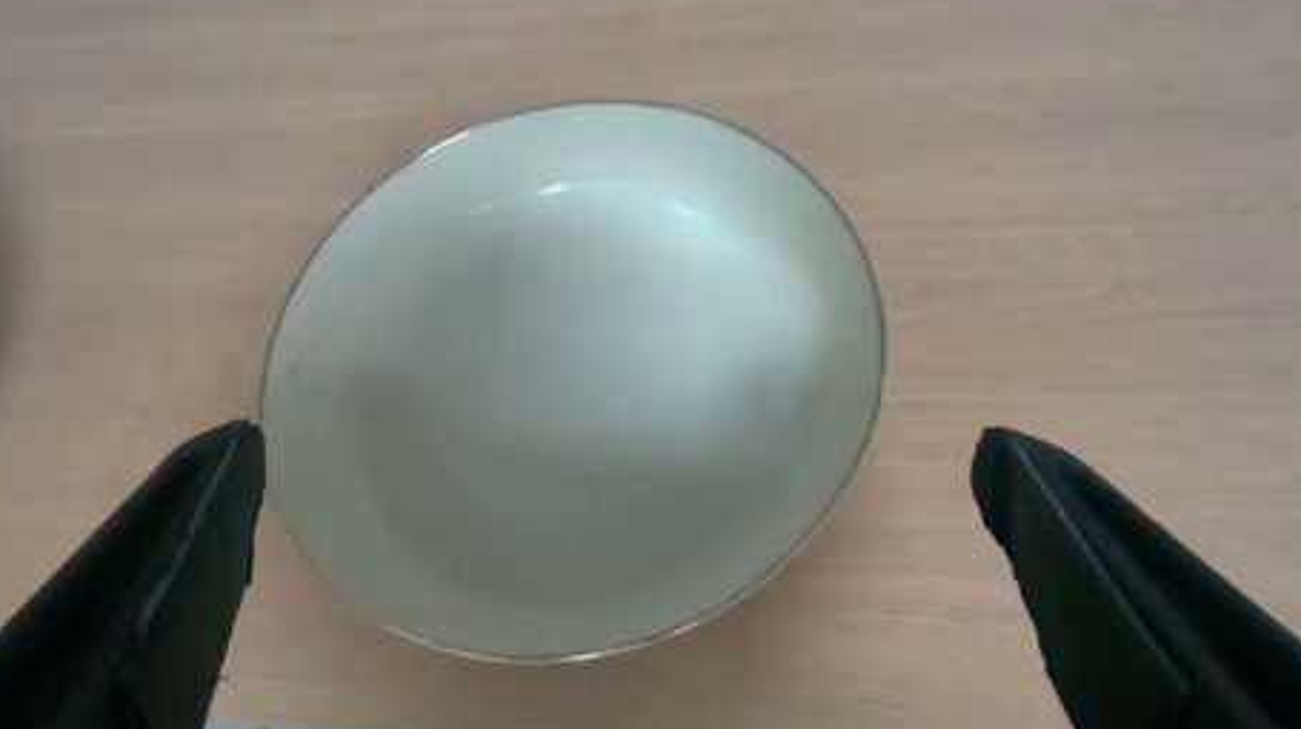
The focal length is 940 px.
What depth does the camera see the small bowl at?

24.9 cm

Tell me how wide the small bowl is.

15.7 cm

